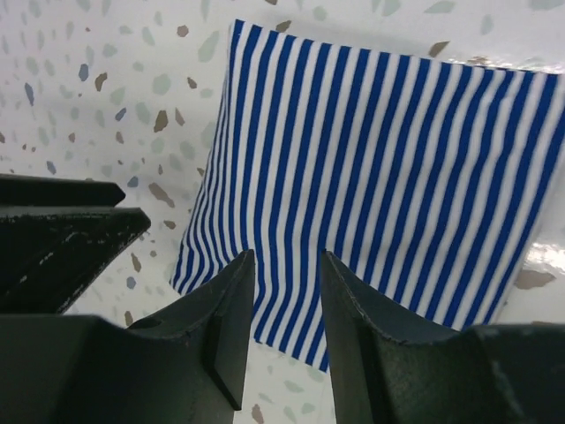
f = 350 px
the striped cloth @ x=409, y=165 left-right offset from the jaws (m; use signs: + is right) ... 0.065
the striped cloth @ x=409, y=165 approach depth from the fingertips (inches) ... 2.2
